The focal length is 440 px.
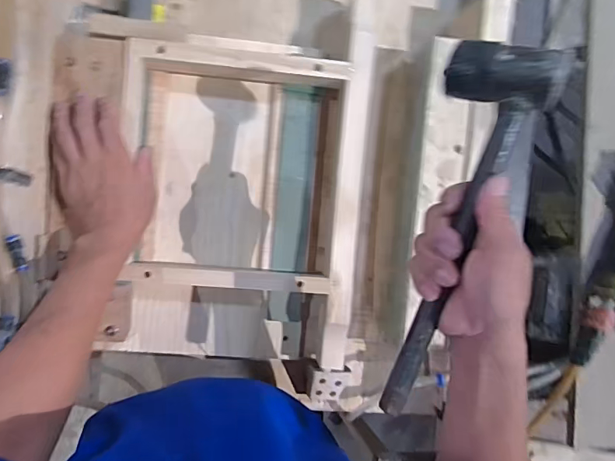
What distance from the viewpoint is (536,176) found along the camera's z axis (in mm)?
721

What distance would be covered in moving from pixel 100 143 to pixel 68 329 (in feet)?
0.669

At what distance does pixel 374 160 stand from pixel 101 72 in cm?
38.0

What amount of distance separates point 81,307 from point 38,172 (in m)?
0.178

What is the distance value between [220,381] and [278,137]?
0.325 metres

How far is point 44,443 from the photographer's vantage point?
13.37 inches

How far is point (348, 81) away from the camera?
57.5 cm

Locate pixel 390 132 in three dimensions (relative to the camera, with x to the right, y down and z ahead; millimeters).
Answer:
(113, -138, 670)

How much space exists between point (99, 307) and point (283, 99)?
0.355 metres

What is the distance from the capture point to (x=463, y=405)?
41.0 centimetres

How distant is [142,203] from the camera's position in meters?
0.496

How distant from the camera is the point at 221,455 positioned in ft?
1.101

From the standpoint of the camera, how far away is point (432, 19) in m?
0.682

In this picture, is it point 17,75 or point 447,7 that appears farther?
point 447,7

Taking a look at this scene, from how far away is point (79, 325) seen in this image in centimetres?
40.3

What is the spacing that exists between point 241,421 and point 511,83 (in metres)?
0.369

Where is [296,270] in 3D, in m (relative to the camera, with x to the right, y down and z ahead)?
(-0.018, 0.057, 0.612)

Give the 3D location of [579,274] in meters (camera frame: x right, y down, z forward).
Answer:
(0.332, 0.058, 0.609)

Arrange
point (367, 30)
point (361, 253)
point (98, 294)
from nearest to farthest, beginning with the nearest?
point (98, 294) → point (367, 30) → point (361, 253)

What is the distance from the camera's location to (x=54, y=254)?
0.482 metres

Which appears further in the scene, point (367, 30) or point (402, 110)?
point (402, 110)

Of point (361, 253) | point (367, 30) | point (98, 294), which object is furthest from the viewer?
point (361, 253)
